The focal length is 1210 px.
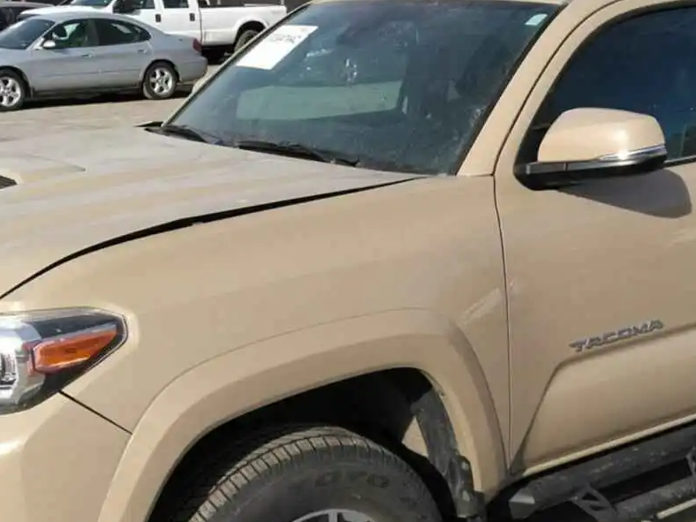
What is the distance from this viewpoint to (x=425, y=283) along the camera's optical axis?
3015mm

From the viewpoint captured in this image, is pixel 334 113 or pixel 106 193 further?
pixel 334 113

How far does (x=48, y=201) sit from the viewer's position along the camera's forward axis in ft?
10.2

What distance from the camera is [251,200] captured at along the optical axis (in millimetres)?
3016

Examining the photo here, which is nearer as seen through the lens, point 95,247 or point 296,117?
point 95,247

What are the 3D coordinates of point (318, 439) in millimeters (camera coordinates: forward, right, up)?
(2921, -69, -431)

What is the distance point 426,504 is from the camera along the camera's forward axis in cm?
310

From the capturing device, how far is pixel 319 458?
2.88m

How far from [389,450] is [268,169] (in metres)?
0.86

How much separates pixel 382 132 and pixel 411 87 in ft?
0.62

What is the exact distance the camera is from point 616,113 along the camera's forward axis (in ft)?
10.2

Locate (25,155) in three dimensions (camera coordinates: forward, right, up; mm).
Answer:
(3767, -974, 317)

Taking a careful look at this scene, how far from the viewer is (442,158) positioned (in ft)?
10.9

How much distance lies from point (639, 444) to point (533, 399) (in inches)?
22.9

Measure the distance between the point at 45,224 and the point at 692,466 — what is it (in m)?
2.11

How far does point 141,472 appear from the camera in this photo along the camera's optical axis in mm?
2615

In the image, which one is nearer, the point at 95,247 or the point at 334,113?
the point at 95,247

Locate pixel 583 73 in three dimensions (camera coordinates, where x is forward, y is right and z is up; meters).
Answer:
(3.52, 0.69, 0.55)

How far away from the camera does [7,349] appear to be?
2.58 m

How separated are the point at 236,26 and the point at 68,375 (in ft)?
81.8

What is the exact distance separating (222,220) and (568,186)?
1.00 m
